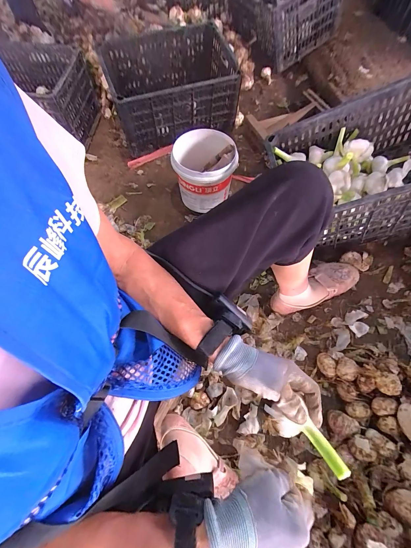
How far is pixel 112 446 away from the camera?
248 millimetres

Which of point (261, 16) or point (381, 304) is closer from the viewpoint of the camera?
point (381, 304)

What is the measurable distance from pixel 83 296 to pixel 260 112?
120.1 centimetres

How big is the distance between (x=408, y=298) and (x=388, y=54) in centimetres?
103.6

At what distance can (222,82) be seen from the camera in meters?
0.833

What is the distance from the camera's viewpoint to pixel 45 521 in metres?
0.211

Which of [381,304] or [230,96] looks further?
[230,96]

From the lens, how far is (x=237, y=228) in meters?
0.326

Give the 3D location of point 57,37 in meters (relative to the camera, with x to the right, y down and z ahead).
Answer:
(-0.821, -1.314, 1.353)

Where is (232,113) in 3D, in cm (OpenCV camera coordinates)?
(10.6, -62.7, 95.2)

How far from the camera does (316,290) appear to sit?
24.54 inches

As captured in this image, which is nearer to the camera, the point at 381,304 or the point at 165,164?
the point at 381,304

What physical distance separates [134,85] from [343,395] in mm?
1278

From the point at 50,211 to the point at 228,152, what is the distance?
678 millimetres

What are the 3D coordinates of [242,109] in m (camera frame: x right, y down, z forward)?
(0.168, -0.752, 1.110)

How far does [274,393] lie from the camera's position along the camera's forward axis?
0.946ft

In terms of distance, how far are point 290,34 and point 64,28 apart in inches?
52.36

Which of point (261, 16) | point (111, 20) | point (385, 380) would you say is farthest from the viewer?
point (111, 20)

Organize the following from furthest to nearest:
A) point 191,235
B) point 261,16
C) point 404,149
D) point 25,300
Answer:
point 261,16, point 404,149, point 191,235, point 25,300

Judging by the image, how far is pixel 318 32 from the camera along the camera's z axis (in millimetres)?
900

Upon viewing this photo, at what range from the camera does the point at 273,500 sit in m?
0.255

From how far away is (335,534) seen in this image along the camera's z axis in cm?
44.0

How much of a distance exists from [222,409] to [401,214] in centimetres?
64.3
